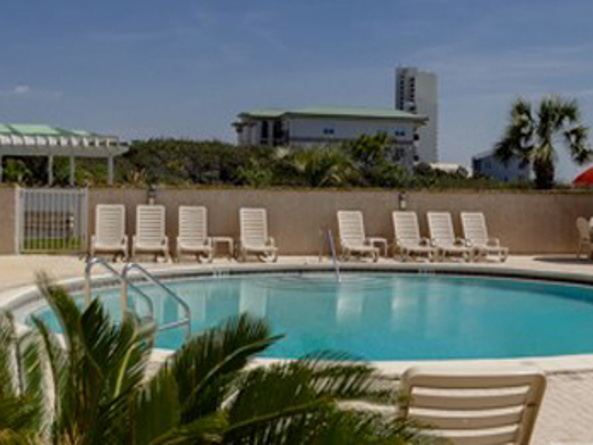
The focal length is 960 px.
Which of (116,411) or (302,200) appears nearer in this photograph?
(116,411)

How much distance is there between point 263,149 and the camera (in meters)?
58.5

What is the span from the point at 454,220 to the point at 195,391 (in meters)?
19.9

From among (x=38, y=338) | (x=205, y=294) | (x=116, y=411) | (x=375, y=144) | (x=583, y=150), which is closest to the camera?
(x=116, y=411)

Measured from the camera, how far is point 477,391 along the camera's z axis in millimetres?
4470

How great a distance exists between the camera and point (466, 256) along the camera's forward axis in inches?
864

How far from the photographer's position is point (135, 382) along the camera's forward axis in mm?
4486

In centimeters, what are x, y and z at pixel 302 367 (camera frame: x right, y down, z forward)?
(2, 57, 378)

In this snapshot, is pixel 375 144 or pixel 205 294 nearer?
pixel 205 294

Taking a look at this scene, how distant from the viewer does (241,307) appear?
17246 mm

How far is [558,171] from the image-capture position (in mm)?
28626

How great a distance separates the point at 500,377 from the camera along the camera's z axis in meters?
4.34

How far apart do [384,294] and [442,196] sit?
5.33m

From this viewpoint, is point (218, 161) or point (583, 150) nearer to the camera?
point (583, 150)

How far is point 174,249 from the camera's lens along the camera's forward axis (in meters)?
22.0

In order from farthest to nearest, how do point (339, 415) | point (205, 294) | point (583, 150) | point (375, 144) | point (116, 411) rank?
point (375, 144) → point (583, 150) → point (205, 294) → point (116, 411) → point (339, 415)

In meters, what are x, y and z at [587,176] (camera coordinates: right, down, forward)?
(6.93, -1.11, 22.53)

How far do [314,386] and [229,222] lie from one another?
62.9 feet

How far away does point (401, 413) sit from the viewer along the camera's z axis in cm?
434

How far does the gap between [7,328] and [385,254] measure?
17987 millimetres

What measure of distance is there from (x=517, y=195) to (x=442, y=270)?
4.12 m

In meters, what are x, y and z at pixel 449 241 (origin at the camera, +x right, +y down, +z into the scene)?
(3.59, 0.44, 22.37)

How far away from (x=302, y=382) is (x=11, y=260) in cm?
1773
